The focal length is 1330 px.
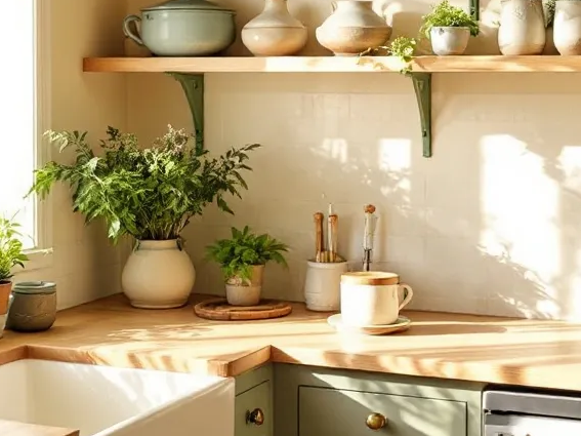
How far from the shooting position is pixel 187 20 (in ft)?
12.4

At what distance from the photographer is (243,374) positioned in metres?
3.14

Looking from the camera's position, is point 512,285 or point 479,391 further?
point 512,285

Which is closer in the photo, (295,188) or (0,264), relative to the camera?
(0,264)

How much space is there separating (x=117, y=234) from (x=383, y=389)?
0.89 m

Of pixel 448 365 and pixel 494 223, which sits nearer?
pixel 448 365

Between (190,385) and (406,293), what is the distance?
0.97m

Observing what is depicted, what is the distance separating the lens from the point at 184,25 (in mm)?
3781

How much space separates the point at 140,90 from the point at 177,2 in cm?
43

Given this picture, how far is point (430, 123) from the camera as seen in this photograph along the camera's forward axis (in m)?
3.80

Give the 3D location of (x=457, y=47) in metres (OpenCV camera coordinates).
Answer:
(0.44, -0.45, 3.55)

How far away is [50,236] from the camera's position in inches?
147

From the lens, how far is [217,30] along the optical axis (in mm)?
3812

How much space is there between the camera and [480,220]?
3.79 m

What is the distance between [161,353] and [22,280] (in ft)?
2.12

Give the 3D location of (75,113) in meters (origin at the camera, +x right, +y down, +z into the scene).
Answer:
(-0.63, -0.31, 3.86)

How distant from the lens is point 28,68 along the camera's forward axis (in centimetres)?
362

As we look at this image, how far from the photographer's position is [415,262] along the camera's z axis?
12.7 feet

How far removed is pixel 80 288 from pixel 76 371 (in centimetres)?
74

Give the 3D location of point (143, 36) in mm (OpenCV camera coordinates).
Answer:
(-428, -530, 3854)

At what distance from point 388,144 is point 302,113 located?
0.91ft
